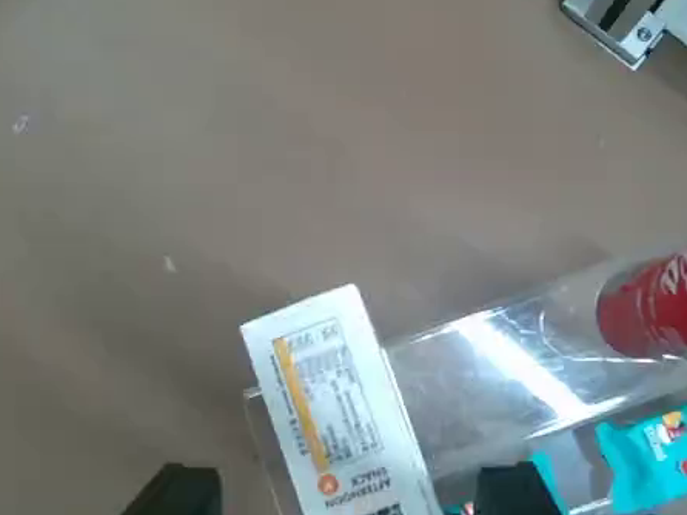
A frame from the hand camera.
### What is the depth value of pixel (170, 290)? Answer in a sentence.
From where the picture was taken, pixel (170, 290) is about 490 millimetres away.

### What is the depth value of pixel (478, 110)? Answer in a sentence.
From where the picture was taken, pixel (478, 110) is about 492 millimetres away.

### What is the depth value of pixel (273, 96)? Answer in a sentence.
From where the picture was taken, pixel (273, 96) is about 506 millimetres away.

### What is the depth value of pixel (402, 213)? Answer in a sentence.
From where the picture was taken, pixel (402, 213) is about 485 millimetres away.

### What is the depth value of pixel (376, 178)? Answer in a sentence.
From where the picture was taken, pixel (376, 178) is about 490 millimetres away.

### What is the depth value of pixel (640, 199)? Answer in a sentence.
From where the picture was taken, pixel (640, 199) is about 472 millimetres away.

